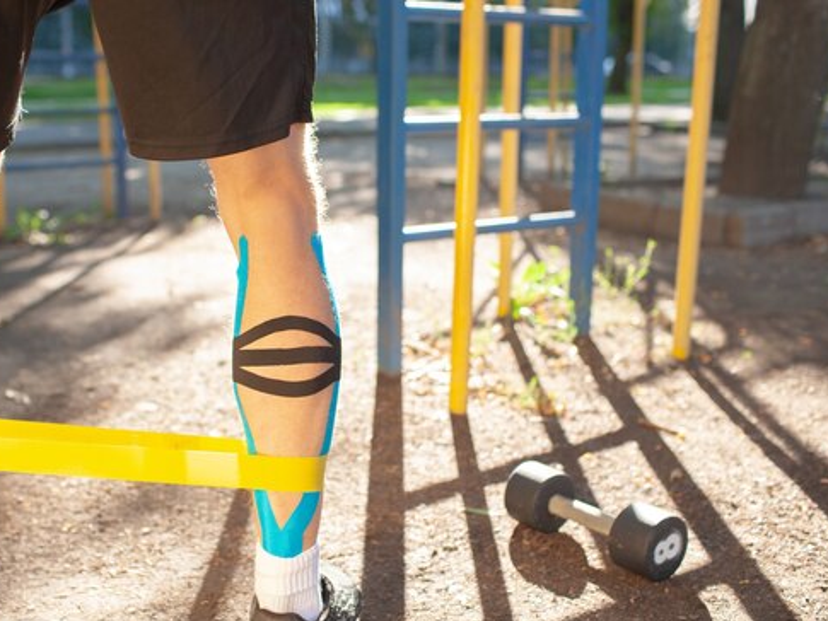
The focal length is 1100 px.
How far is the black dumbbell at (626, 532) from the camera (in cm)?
189.4
